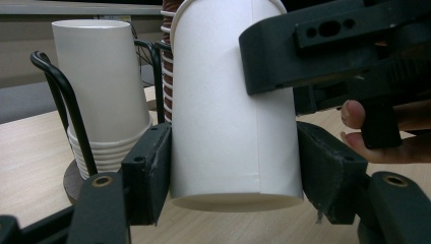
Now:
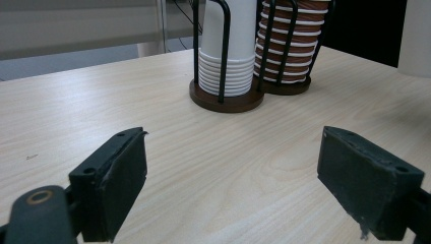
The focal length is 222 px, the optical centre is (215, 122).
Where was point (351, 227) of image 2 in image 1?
out of view
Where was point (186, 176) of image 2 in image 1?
out of view
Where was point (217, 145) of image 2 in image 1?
out of view
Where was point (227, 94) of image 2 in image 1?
hidden
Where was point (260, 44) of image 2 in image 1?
[165, 103]
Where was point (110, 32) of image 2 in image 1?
hidden
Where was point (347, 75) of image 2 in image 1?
hidden
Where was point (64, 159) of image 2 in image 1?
out of view
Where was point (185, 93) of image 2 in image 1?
[62, 179]
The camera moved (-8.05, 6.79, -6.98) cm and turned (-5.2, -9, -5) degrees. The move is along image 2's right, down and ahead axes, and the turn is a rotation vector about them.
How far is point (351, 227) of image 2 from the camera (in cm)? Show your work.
Same point in image 1: out of view, so can't triangulate
Estimated depth ≈ 16.5 cm
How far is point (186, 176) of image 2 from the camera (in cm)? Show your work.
Same point in image 1: out of view, so can't triangulate
Estimated depth ≈ 19.7 cm
